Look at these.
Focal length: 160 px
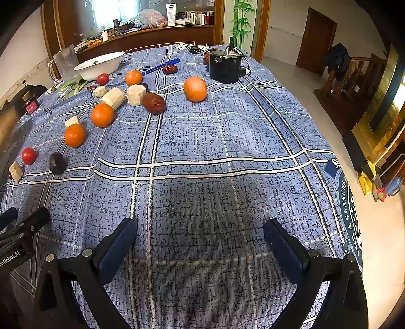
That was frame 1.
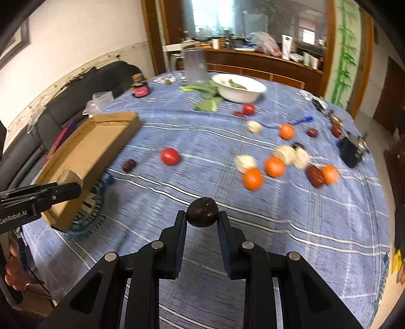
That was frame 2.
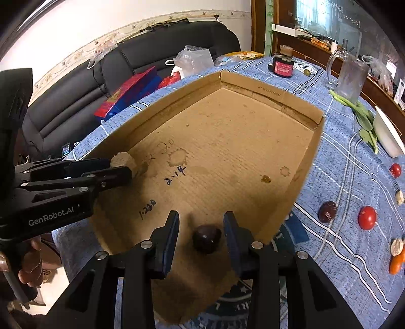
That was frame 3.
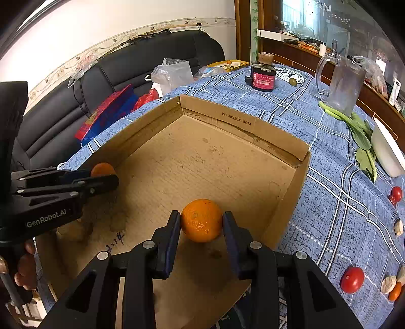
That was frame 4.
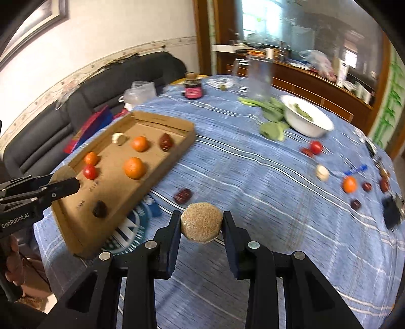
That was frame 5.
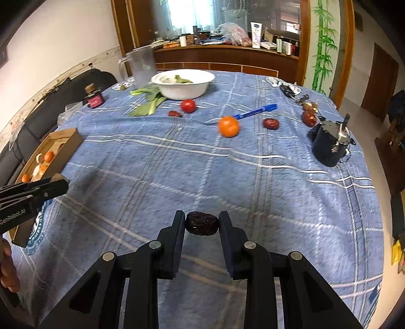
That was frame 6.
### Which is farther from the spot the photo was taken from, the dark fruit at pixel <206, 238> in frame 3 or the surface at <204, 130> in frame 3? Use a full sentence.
Between the dark fruit at pixel <206, 238> in frame 3 and the surface at <204, 130> in frame 3, the one lying at greater depth is the surface at <204, 130> in frame 3.

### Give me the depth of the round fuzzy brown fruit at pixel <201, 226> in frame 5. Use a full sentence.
From where the picture was taken, the round fuzzy brown fruit at pixel <201, 226> in frame 5 is about 105 mm away.

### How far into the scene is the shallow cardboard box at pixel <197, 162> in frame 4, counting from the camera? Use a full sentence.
From where the picture was taken, the shallow cardboard box at pixel <197, 162> in frame 4 is about 183 mm away.

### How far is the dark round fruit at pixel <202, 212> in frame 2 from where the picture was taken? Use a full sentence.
The dark round fruit at pixel <202, 212> in frame 2 sits 114 mm from the camera.

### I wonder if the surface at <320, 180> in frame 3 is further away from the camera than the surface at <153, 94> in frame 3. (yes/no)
No.

